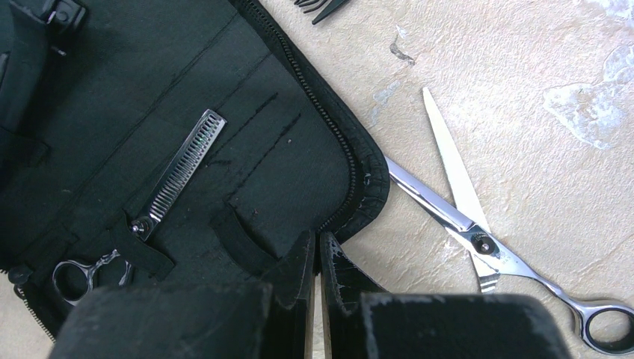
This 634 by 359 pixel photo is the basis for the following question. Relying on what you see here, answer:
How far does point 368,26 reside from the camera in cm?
13.7

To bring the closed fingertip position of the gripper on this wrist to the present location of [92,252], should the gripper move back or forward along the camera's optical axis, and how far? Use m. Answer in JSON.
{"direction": "forward", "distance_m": 0.032}

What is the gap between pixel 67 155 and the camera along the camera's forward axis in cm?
17.0

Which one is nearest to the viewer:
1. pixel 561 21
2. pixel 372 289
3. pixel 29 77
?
pixel 372 289

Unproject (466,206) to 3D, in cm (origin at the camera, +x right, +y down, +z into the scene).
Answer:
(6.4, 1.0, 14.3)

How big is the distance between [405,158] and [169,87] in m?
0.116

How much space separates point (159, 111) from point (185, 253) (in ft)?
0.241

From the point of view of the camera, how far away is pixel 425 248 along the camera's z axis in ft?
0.499

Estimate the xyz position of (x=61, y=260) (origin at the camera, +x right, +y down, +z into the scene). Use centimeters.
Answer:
(-15.1, 4.4, 18.5)

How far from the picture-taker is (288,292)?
3.05 inches

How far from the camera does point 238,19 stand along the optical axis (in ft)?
0.471

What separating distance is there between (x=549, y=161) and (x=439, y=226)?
0.052 meters

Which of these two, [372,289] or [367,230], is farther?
[367,230]

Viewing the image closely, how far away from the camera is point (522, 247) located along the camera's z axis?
0.144 meters

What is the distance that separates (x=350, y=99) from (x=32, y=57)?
143mm

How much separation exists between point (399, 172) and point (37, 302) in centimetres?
22.0

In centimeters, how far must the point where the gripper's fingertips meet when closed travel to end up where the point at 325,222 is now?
1.1

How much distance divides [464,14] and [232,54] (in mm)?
100

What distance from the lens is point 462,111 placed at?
13.7 cm

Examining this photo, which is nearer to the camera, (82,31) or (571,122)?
(571,122)

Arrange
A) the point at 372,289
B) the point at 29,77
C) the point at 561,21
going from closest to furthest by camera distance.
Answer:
1. the point at 372,289
2. the point at 561,21
3. the point at 29,77

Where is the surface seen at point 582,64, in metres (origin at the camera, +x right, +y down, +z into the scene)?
(0.102, -0.047, 0.126)

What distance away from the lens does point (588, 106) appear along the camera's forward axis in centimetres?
12.9

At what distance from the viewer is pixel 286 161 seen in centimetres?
15.2

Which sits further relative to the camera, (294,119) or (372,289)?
(294,119)

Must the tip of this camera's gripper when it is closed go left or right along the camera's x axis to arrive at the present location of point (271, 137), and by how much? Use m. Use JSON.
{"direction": "left", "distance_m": 0.022}

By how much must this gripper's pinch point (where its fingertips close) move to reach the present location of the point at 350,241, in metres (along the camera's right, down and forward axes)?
(0.015, 0.002, 0.010)
